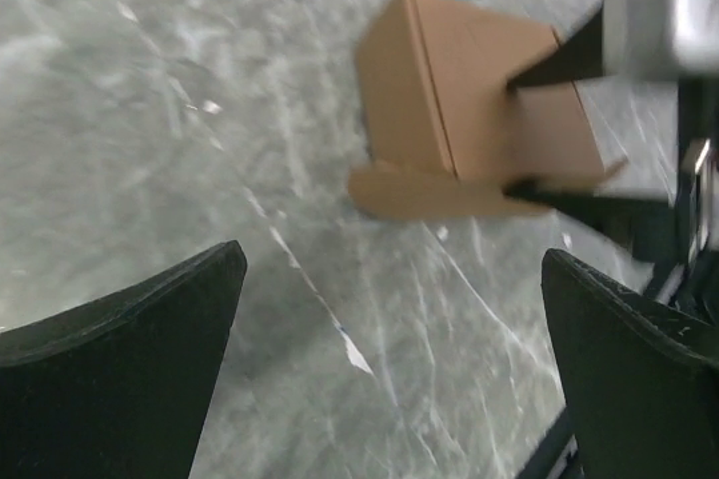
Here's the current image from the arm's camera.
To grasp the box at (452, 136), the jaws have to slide right.
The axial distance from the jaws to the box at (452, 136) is 9.0 cm.
